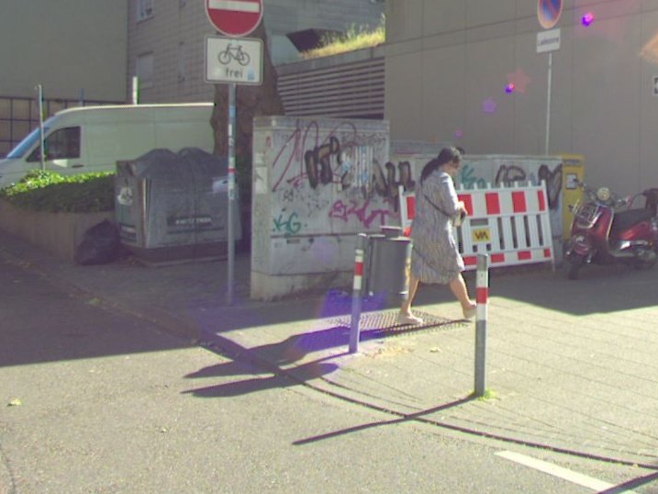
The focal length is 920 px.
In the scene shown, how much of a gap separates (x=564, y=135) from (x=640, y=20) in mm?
2611

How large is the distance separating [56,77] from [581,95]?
95.3 ft

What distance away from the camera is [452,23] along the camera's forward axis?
1950 cm

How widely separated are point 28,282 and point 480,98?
954 centimetres

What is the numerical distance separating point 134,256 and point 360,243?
491 cm

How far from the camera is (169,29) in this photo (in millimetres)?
36089

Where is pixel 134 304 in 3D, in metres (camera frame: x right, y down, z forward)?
(-2.25, 0.63, 11.09)

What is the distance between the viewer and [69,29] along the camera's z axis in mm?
39846

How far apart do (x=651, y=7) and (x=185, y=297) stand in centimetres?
887

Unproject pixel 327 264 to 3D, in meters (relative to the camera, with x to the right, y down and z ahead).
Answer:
(-0.01, 0.17, 9.58)

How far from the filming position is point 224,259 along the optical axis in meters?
13.7

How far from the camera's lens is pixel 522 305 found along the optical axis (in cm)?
957

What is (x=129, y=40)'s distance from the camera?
40.8 m

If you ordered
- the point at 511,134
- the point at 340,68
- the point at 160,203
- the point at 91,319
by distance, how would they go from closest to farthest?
the point at 91,319 → the point at 160,203 → the point at 511,134 → the point at 340,68

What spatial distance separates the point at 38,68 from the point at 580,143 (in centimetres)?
2919

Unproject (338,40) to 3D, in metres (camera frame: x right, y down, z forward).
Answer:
(0.29, -6.02, 27.19)

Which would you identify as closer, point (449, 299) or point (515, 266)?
point (449, 299)

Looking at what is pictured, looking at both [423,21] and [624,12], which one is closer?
[624,12]

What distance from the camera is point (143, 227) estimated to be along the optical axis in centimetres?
1318

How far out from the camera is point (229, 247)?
1361 centimetres

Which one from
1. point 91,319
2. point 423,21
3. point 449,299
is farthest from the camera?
point 423,21

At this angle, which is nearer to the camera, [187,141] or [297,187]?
[297,187]

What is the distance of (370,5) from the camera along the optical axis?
32.8 metres
